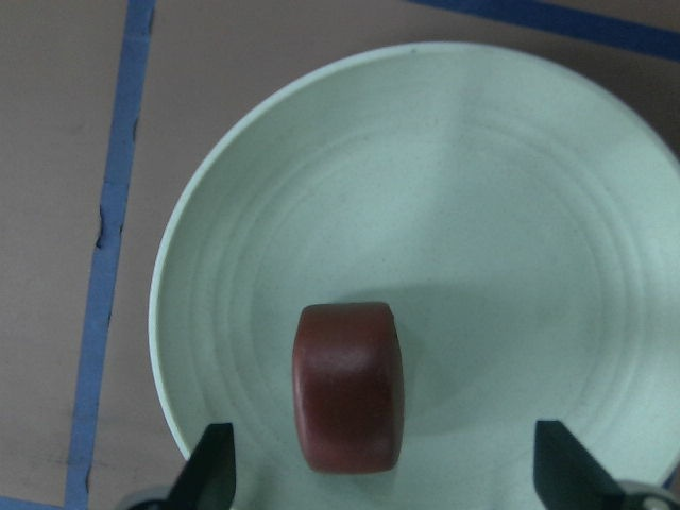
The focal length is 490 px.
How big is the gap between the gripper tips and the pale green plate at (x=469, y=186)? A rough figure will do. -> approx. 9 cm
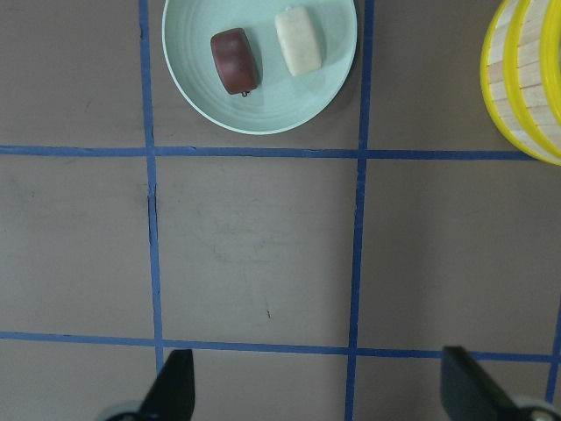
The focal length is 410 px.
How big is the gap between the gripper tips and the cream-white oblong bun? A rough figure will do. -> approx. 34 cm
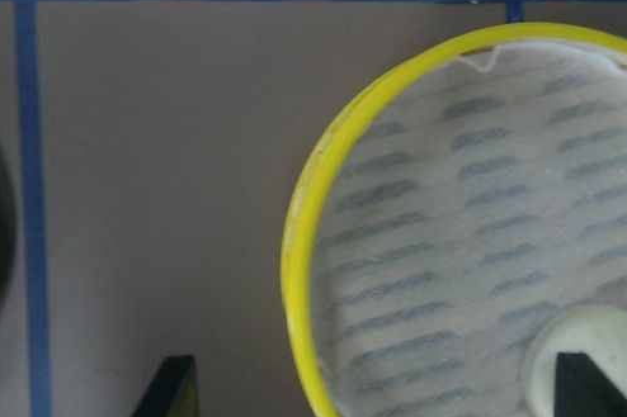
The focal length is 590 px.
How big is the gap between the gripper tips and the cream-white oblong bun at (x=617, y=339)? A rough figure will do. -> approx. 17 cm
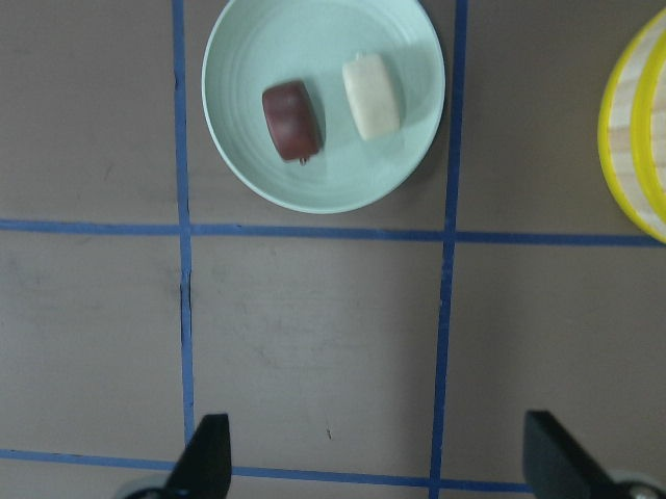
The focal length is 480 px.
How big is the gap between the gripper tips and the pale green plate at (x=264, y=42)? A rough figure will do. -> approx. 35 cm
